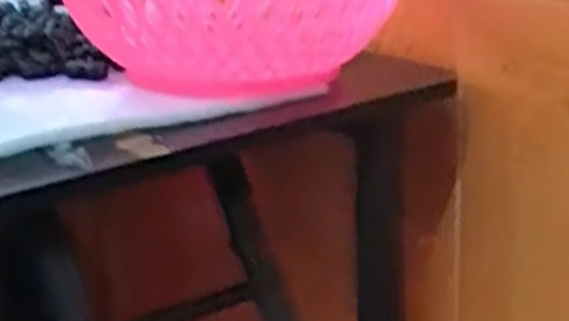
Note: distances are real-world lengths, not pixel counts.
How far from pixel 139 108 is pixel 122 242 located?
0.483 ft

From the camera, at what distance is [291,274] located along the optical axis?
98.6 centimetres

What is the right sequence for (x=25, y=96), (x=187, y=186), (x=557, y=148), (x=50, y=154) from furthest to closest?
(x=25, y=96) → (x=557, y=148) → (x=187, y=186) → (x=50, y=154)

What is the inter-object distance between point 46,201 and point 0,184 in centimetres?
3.0

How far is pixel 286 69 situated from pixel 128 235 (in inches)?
6.62

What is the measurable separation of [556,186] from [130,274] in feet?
1.19

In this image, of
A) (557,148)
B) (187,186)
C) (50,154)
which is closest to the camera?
(50,154)

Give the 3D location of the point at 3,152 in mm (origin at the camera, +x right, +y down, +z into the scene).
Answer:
(-191, -5, 650)

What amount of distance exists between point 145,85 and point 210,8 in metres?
0.13

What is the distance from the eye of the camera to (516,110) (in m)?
0.81

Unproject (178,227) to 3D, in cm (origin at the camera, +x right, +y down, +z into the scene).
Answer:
(-8.1, 5.1, 73.7)

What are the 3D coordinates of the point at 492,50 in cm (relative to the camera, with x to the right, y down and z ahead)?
(18.4, -9.7, 84.8)

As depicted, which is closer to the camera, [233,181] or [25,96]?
[233,181]

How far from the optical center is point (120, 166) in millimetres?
651

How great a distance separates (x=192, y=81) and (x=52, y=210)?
17.1cm

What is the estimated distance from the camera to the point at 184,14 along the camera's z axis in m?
0.68

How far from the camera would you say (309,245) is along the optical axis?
3.151 ft

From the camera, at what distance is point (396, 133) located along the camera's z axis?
2.572ft

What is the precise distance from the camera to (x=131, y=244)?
70.1 centimetres

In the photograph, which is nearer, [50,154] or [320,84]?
[50,154]

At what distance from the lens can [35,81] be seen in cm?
85.3

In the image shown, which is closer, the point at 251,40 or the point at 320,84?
the point at 251,40

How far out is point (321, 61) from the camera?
0.73 metres
